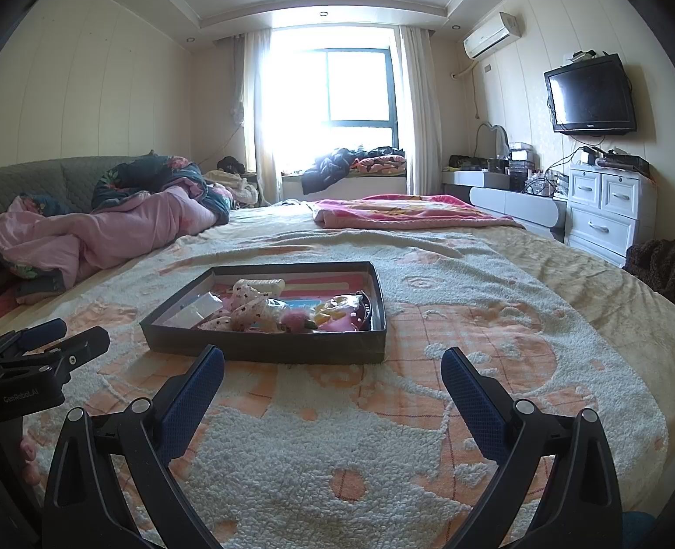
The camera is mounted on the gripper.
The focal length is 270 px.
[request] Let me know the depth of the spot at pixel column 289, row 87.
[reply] 2876 millimeters
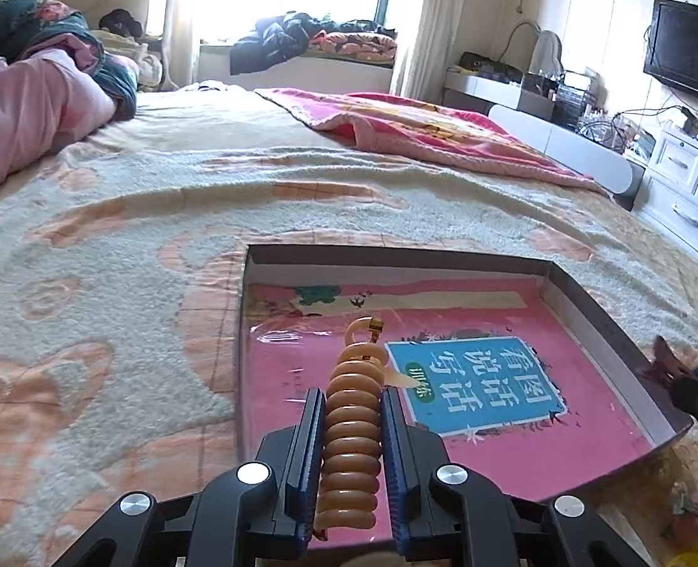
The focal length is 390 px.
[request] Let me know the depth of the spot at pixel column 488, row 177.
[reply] 743 millimeters
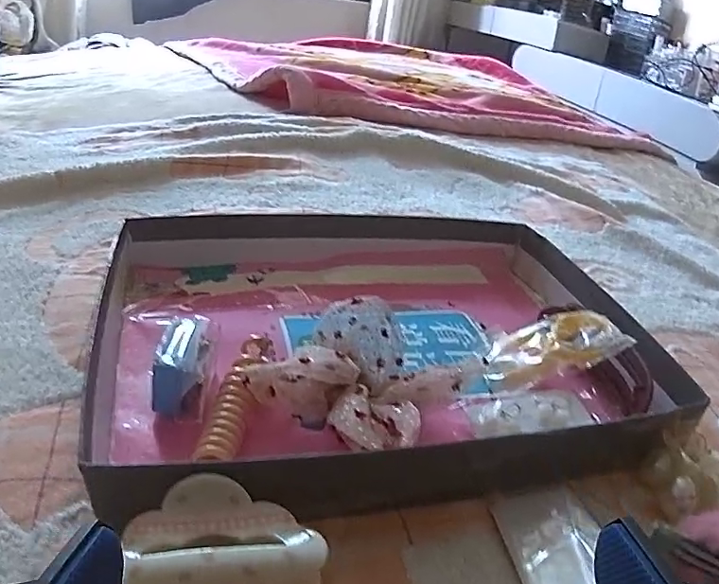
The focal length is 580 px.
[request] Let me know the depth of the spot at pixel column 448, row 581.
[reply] 196 millimeters
